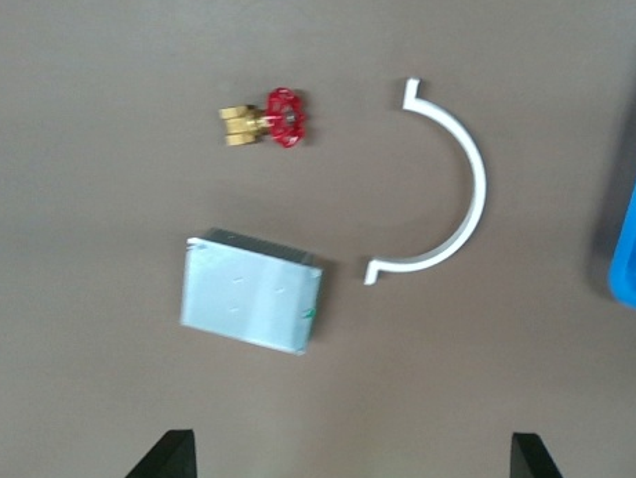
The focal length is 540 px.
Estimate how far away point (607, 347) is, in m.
0.563
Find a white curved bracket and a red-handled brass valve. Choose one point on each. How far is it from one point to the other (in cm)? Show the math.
White curved bracket: at (396, 265), depth ≈ 52.1 cm
Red-handled brass valve: at (282, 120), depth ≈ 46.1 cm
Difference in the image plane ≈ 16.1 cm
Depth difference = 52.1 - 46.1 = 6.0 cm
Distance = √(difference in the image plane² + depth difference²) = √(16.1² + 6.0²) = 17.2 cm
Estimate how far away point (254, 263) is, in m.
0.516
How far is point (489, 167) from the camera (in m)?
0.505
